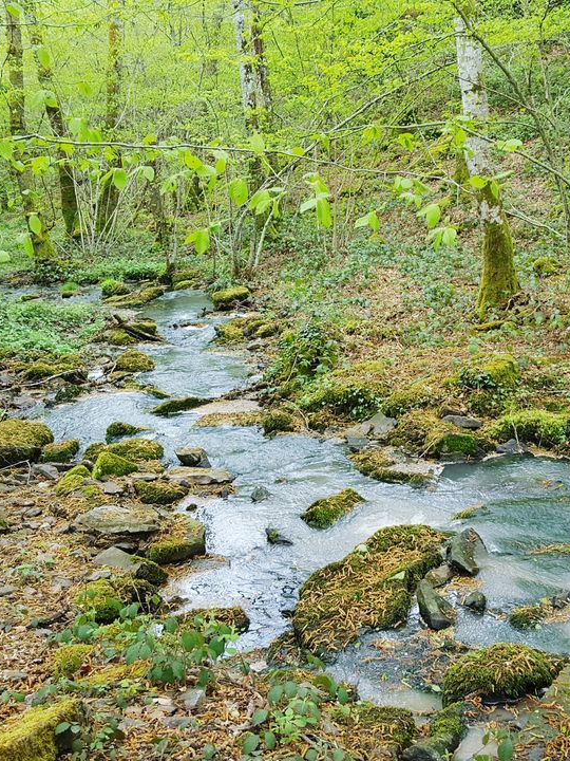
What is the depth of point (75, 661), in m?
4.043
